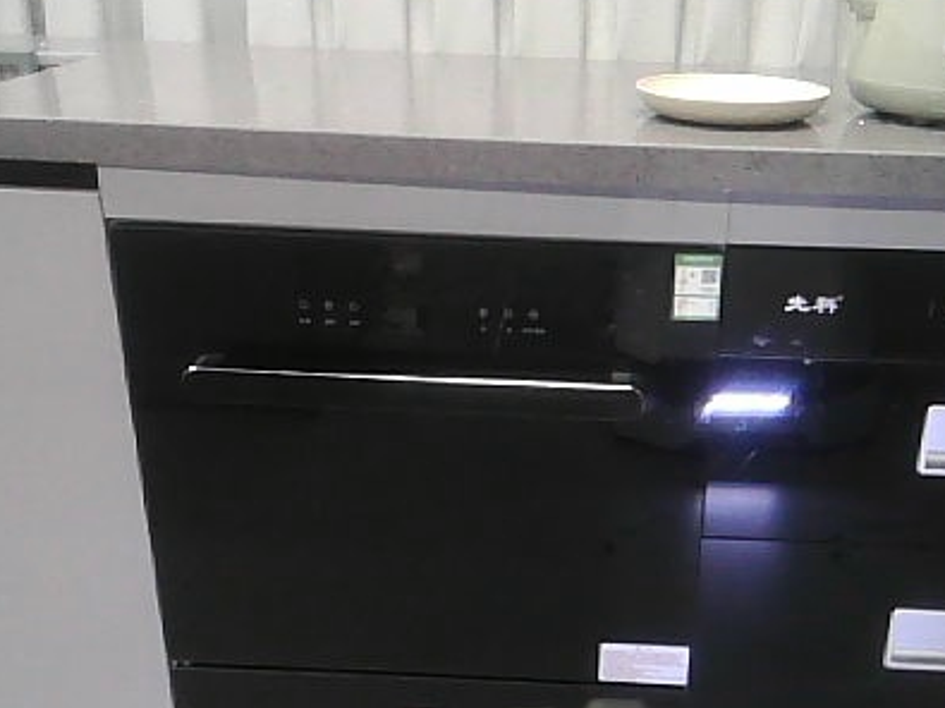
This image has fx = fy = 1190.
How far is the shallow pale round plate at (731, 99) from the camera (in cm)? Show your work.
Actual size ≈ 17.1 cm
Opposite edges: (641, 96), (821, 103)
Size in the image = sqrt((821 - 641)^2 + (103 - 96)^2) = 180 px
Depth = focal length * actual size / size in the image = 1190 * 17.1 / 180 = 113.0 cm
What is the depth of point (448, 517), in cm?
123.4
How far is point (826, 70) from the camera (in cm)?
160.8
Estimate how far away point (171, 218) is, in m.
1.107
